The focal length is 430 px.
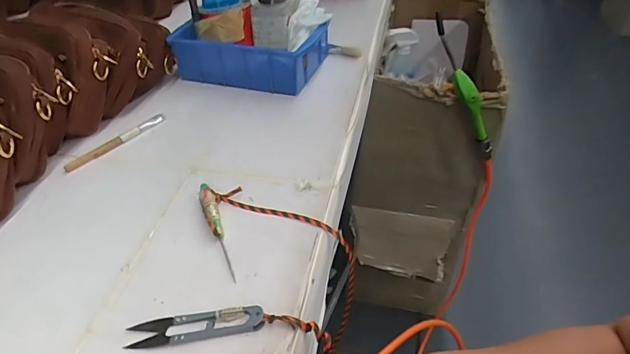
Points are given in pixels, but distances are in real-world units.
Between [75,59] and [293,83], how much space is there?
25.3 centimetres

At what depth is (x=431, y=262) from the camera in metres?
0.94

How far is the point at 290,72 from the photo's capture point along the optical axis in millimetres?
540

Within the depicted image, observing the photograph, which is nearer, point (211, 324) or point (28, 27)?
point (211, 324)

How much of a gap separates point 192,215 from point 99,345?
13.1 centimetres

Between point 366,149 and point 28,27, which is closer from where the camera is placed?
point 28,27

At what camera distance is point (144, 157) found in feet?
1.62

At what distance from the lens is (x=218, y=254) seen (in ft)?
1.23

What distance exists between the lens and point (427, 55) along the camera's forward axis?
1049 millimetres

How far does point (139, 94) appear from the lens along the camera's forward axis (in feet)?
1.94

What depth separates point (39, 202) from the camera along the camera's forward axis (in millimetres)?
442

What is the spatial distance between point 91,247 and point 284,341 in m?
0.21

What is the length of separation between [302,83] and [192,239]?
27.6 centimetres

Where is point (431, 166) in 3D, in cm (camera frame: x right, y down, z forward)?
(22.2, -2.1, 81.5)

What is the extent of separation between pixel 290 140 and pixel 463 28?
614 mm

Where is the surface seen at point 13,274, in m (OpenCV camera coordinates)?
(-0.261, 0.084, 0.370)

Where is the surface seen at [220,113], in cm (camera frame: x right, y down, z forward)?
(-12.1, -8.1, 54.7)

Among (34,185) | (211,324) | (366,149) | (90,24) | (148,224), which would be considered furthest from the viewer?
(366,149)

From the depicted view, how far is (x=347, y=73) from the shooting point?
61.8 centimetres

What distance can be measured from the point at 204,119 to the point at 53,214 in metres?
0.20

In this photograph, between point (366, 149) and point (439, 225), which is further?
point (439, 225)

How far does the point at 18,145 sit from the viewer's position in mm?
412

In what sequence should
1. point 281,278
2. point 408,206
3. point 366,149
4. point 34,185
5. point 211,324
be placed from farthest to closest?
1. point 408,206
2. point 366,149
3. point 34,185
4. point 281,278
5. point 211,324
